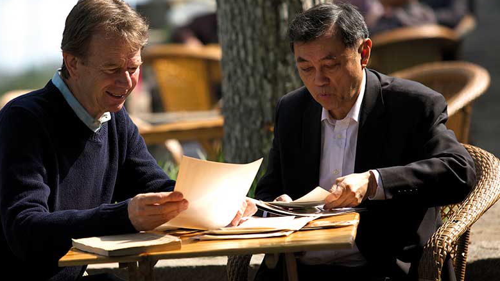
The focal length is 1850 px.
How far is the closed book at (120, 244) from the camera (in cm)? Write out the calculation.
Edge pixels: (75, 249), (180, 239)
Real span ~ 27.5 cm
Apparent span = sqrt((180 - 75)**2 + (249 - 239)**2) = 105 px
Distance from the camera = focal length * real span / apparent span = 1850 * 27.5 / 105 = 484.5 cm
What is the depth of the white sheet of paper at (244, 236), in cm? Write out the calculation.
Edge pixels: (194, 238), (291, 234)
Real span ~ 26.2 cm
Apparent span = sqrt((291 - 194)**2 + (238 - 234)**2) = 97 px
Distance from the camera = focal length * real span / apparent span = 1850 * 26.2 / 97 = 499.7 cm
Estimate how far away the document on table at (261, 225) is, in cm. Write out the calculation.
Edge pixels: (205, 231), (305, 224)
Real span ~ 28.3 cm
Apparent span = sqrt((305 - 205)**2 + (231 - 224)**2) = 100 px
Distance from the camera = focal length * real span / apparent span = 1850 * 28.3 / 100 = 523.5 cm
